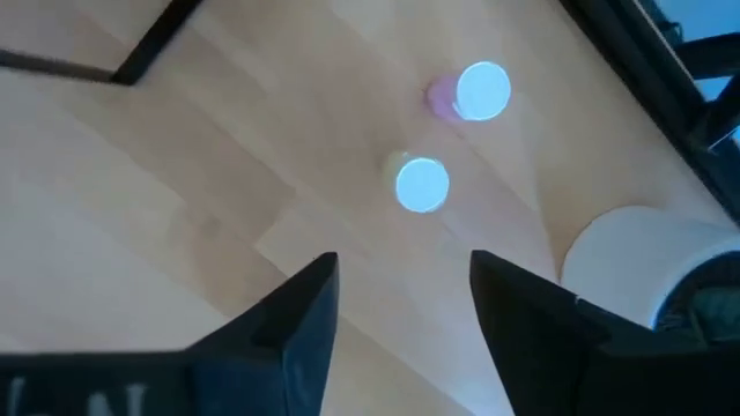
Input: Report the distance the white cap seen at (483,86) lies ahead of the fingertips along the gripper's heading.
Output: 8 centimeters
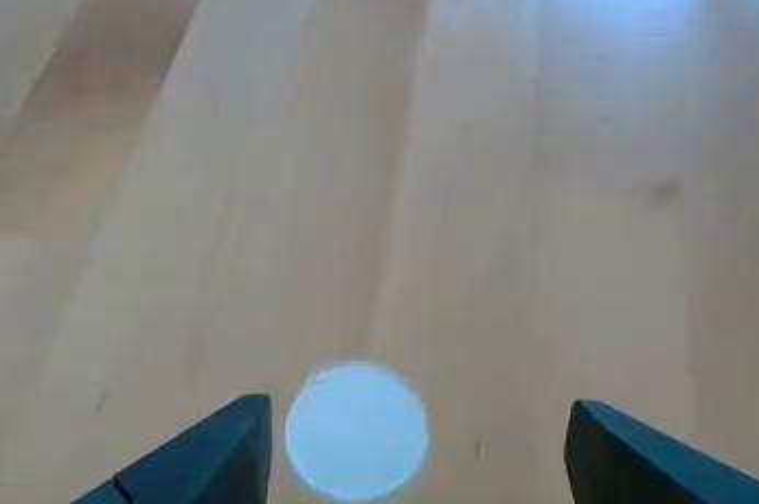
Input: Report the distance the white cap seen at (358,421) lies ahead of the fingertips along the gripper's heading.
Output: 2 centimeters
